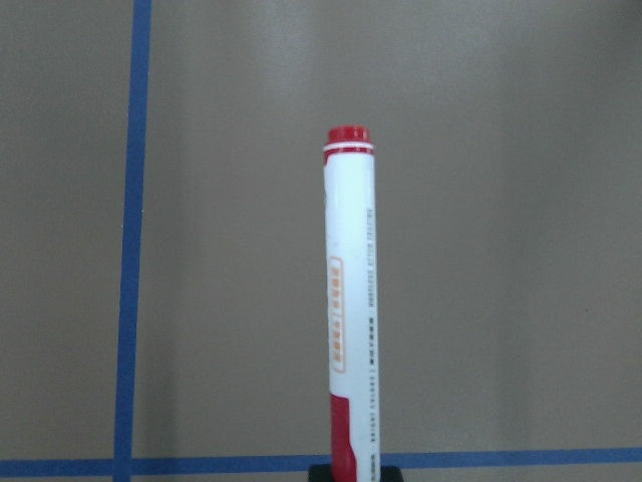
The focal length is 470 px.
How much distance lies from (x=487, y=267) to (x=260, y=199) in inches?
6.09

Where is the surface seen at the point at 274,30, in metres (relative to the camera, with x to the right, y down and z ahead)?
(-0.029, -0.131, 0.287)

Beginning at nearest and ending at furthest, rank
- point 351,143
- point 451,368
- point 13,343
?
1. point 351,143
2. point 13,343
3. point 451,368

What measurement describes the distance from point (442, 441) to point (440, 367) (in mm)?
49

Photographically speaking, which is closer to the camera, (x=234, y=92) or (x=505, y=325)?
(x=234, y=92)

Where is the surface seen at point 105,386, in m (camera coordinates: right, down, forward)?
(-0.127, 0.084, 0.274)

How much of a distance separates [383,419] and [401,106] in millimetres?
200

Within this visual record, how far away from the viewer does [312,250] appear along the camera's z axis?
29.1cm

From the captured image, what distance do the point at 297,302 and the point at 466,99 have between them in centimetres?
17.2

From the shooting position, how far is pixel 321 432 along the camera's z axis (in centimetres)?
29.2

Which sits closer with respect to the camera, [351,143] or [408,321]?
[351,143]

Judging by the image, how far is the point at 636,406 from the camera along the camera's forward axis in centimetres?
32.4

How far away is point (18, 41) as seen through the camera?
26.6cm

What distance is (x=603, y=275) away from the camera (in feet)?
1.049

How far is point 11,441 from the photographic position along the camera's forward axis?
26.7 centimetres

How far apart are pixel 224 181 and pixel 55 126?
0.101 meters

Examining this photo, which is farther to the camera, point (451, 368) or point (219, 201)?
point (451, 368)

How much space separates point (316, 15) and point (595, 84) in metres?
0.196

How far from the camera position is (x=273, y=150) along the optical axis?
0.287 m

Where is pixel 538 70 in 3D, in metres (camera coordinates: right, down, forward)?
(0.146, -0.116, 0.313)

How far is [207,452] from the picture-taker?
0.283 metres

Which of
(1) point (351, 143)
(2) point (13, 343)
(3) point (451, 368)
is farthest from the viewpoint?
(3) point (451, 368)

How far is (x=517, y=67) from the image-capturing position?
12.22 inches
